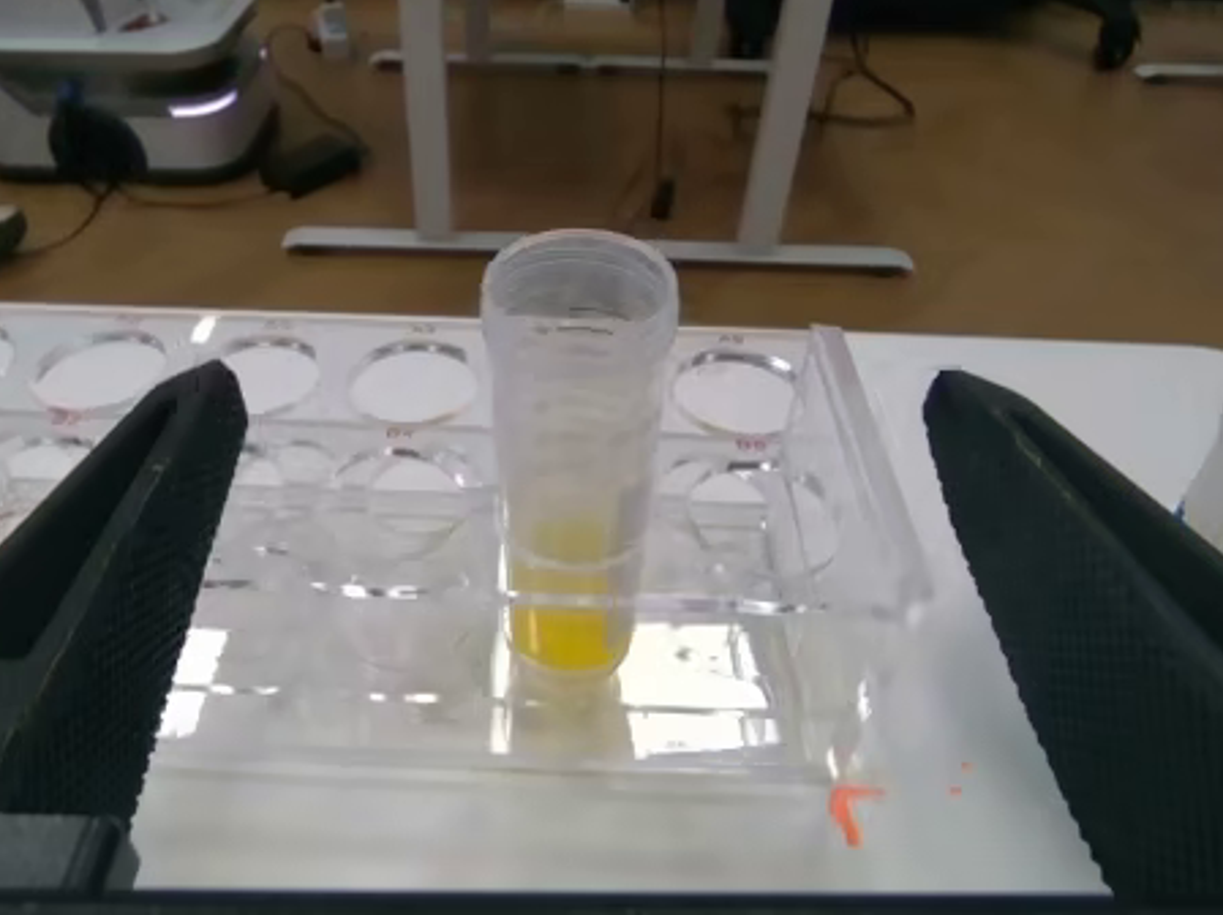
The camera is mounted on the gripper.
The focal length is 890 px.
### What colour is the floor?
Brown

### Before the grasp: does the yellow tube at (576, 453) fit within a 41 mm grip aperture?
yes

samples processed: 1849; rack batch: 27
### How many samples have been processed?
1849 samples have been processed.

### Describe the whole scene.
An open plastic tube holding some liquid stands in a clear rack on a white table, with two dark gripper fingers on either side. Most of the rack's visible holes are empty. Behind the table are a wooden-looking floor, pale table legs, cables and a white machine with a glowing light.

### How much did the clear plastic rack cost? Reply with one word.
Unknown

